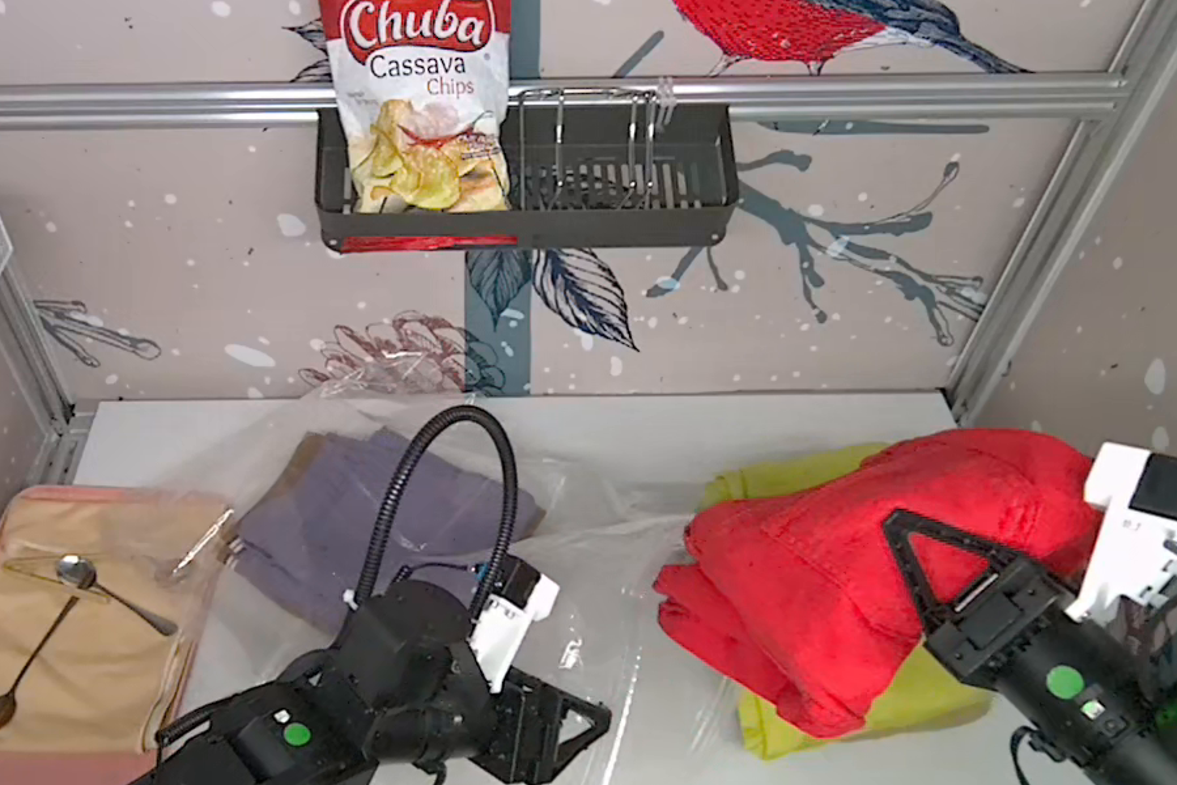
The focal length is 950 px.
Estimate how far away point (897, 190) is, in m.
1.09
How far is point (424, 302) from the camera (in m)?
1.20
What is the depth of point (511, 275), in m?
1.16
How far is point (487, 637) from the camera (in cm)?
66.2
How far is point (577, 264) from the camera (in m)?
1.16
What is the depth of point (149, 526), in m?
1.06
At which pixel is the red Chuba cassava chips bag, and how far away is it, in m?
(420, 42), 0.839 m
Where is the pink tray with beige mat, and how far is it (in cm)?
(75, 618), 102.7 cm
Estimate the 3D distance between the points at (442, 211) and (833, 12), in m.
0.43
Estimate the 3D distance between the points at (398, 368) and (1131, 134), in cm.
83.3
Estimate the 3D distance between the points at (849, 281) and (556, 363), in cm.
37.3
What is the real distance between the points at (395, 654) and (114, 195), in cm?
74.7
